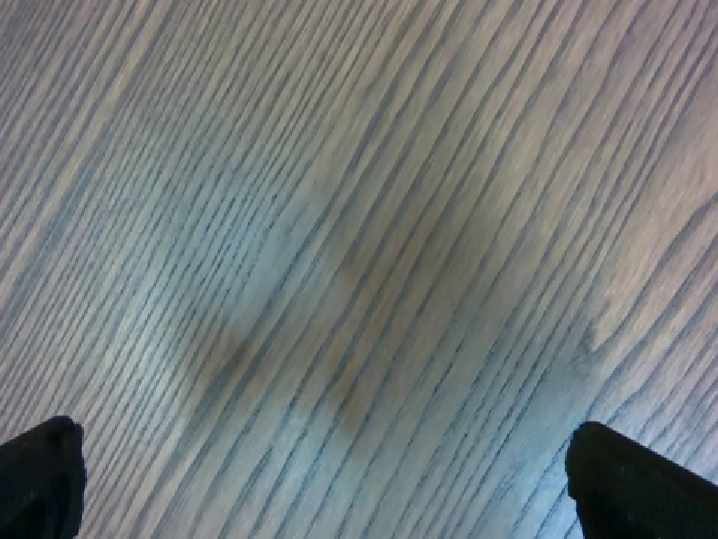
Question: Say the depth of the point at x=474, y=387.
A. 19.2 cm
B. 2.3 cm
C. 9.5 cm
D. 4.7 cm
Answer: A

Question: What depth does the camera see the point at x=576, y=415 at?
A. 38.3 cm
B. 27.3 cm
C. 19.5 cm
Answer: C

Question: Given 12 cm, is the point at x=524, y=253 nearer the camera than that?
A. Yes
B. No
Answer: B

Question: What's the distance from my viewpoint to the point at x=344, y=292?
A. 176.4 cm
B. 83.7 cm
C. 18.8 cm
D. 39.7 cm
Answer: C

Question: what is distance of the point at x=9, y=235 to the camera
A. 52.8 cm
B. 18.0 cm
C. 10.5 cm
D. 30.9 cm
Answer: B

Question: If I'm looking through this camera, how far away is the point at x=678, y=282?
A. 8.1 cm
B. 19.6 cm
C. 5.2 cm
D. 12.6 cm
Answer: B

